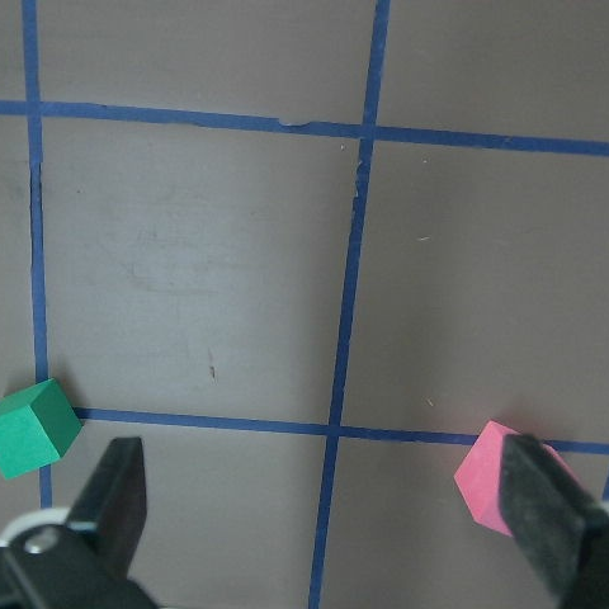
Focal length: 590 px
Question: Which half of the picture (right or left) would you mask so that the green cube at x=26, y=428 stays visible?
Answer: right

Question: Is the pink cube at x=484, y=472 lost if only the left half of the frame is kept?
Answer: yes

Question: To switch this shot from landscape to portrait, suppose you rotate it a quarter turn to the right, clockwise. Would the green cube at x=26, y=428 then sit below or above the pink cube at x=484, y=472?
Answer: above

